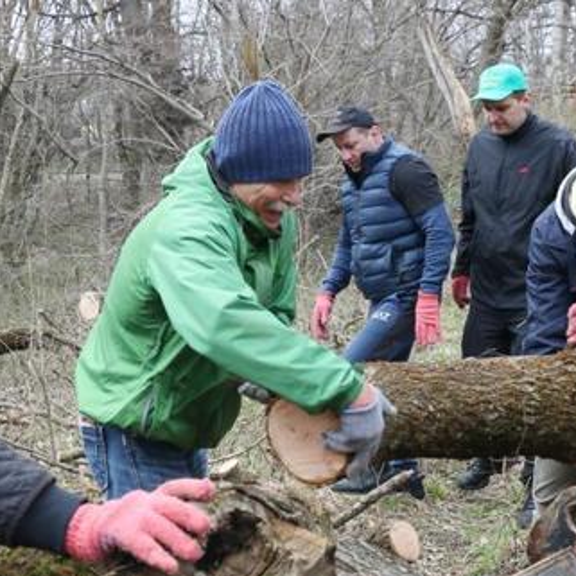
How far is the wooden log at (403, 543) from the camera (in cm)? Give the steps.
Edge pixels: (403, 520), (403, 559)
Real span ≈ 16.0 cm
Span in pixels = 559 - 520 = 39 px
Focal length ≈ 1090 px
Distance = focal length × real span / span in pixels = 1090 × 16.0 / 39 = 447.2 cm
